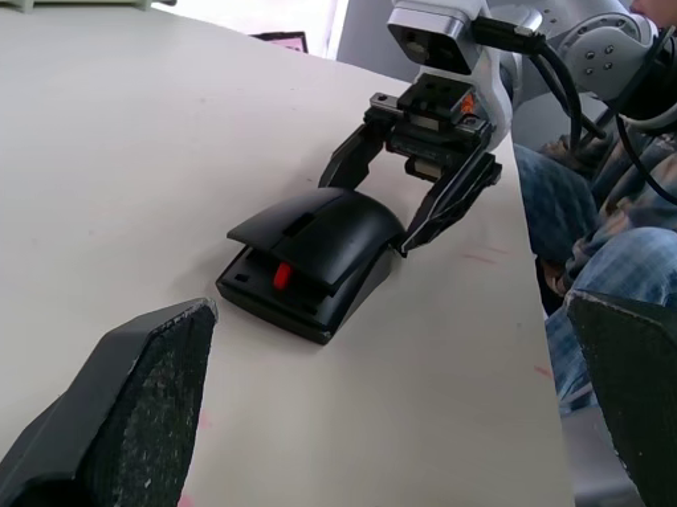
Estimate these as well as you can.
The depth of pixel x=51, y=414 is 6cm.
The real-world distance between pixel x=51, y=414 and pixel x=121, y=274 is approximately 17cm.
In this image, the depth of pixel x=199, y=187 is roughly 32cm.
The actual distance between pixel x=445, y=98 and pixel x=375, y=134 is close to 5cm.
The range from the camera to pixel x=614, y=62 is 33cm.
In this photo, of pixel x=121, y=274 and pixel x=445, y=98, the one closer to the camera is pixel x=121, y=274.
